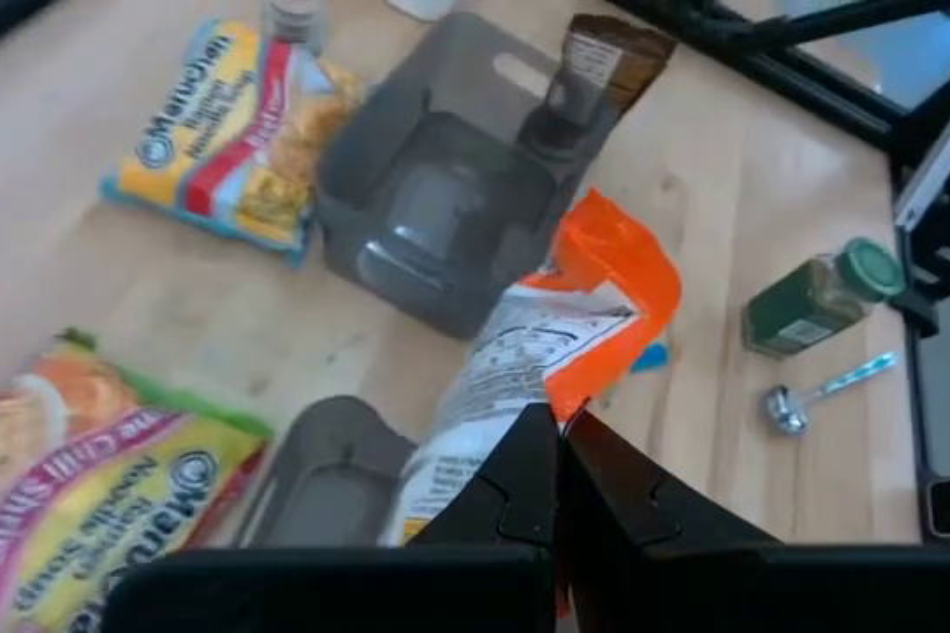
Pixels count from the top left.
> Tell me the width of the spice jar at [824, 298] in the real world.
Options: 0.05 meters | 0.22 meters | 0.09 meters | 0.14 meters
0.05 meters
